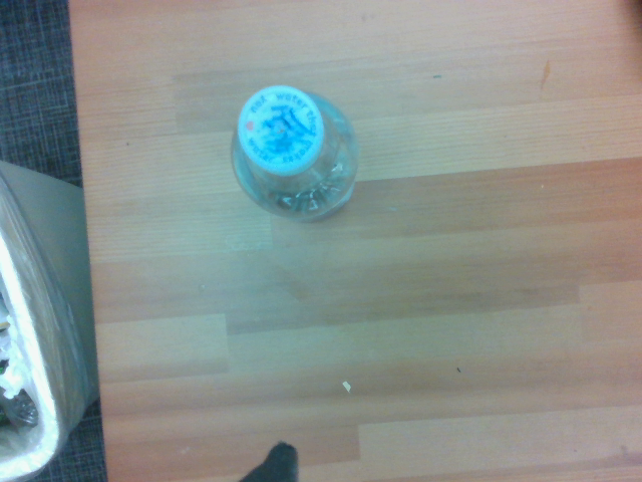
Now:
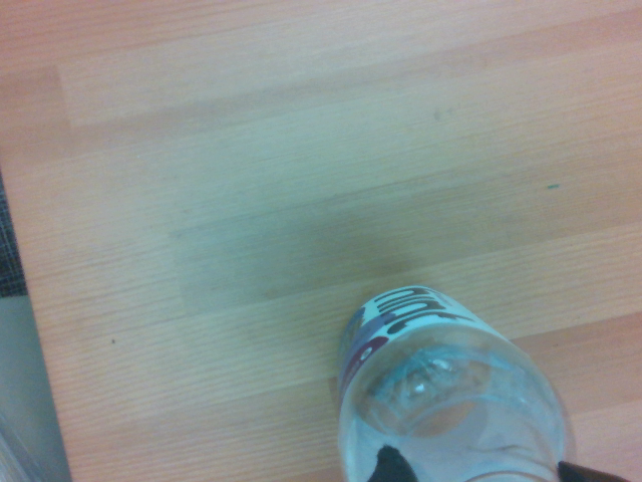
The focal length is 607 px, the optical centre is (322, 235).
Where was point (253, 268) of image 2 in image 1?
[226, 107]
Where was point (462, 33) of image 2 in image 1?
out of view
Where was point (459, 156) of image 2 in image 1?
[375, 48]
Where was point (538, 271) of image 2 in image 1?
[420, 134]
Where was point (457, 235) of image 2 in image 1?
[368, 102]
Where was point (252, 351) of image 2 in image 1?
[218, 163]
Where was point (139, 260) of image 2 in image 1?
[151, 92]
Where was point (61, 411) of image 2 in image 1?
[88, 185]
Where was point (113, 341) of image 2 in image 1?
[127, 144]
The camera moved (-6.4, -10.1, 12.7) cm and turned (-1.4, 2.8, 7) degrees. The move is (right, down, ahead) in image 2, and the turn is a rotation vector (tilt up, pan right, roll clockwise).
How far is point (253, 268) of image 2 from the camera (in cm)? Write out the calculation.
Match in image 1: (226, 107)
Lens distortion: small
Without the rotation = (226, 107) rotated by (1.4, -2.8, -7) degrees = (179, 105)
Parallax in y = 105 − 268 = -163 px
Pixels from centre = 105 − 235 = -130 px
Depth = (focal length × move down − pixels from centre × move ahead) ÷ parallax = (607 × (-10.1) − (-130) × 12.7) ÷ (-163) = (-6130.7 − (-1651)) ÷ (-163) = -4479.7 ÷ (-163) = 27.5 cm
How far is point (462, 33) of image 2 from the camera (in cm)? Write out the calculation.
Match in image 1: out of view, so can't triangulate
Depth by eye ≈ 27.9 cm
